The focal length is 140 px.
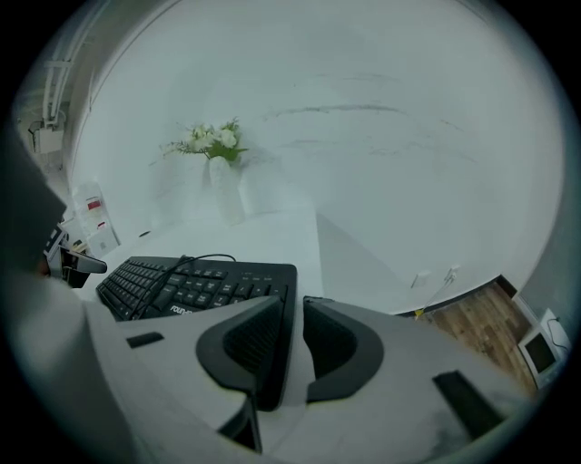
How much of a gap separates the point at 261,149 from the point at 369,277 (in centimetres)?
63.7

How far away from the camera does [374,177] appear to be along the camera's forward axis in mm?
372

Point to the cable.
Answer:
(182, 260)

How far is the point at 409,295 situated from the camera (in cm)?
53.5

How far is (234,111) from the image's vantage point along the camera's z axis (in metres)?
0.341

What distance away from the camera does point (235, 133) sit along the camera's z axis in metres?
0.370

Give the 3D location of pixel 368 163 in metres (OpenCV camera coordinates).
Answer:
(0.236, -0.204, 0.360)

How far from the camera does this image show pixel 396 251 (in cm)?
45.5

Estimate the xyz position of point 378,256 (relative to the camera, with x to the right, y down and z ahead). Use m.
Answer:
(0.340, 0.099, 0.474)

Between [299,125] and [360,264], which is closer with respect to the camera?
[299,125]

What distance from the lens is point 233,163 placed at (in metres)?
0.412

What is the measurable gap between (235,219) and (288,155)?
0.253 meters

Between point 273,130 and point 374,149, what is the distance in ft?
1.018

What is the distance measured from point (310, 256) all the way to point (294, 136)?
350 mm

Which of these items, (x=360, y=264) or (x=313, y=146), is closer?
(x=313, y=146)

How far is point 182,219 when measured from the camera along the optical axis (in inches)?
20.96

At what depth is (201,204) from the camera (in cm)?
48.7

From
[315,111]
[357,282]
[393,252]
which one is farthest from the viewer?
[357,282]
